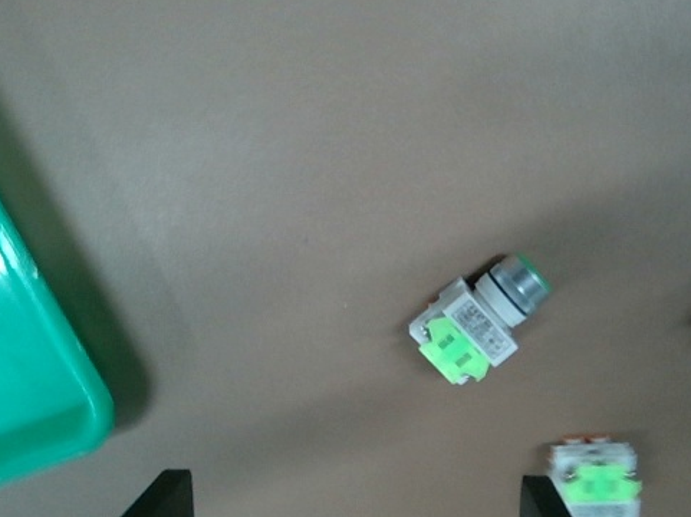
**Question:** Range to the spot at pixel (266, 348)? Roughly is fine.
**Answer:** 11 in

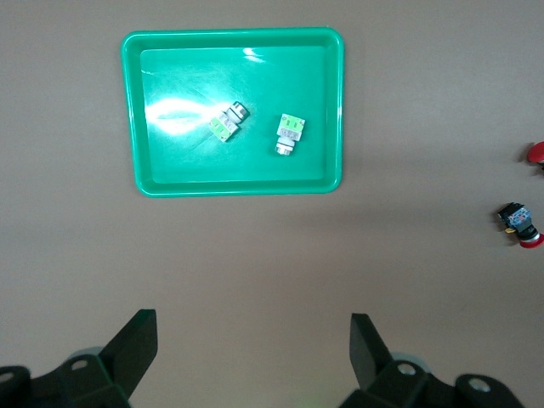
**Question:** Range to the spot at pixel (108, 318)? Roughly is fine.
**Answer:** 24 in

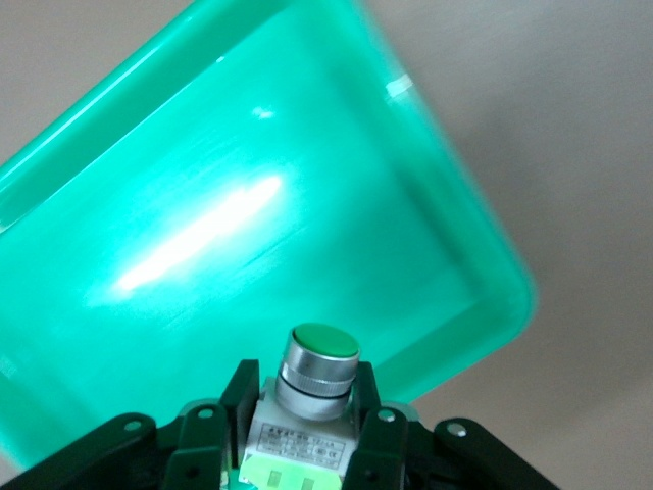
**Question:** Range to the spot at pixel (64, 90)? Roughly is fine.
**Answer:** 9 in

